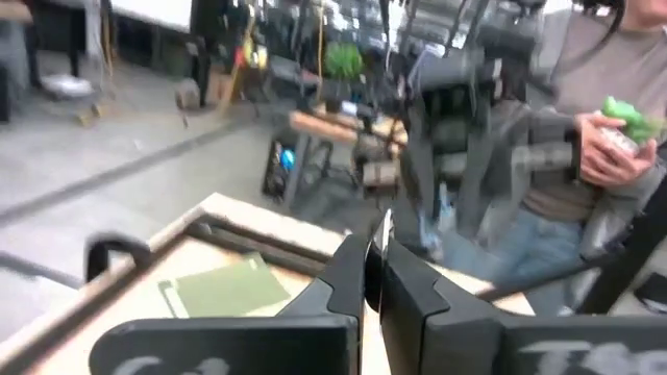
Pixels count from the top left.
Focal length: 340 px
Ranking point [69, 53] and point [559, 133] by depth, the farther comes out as point [69, 53].
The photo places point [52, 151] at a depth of two hundred forty-nine centimetres.
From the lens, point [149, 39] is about four hundred eighty-four centimetres away.
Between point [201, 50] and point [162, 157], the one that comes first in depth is point [162, 157].
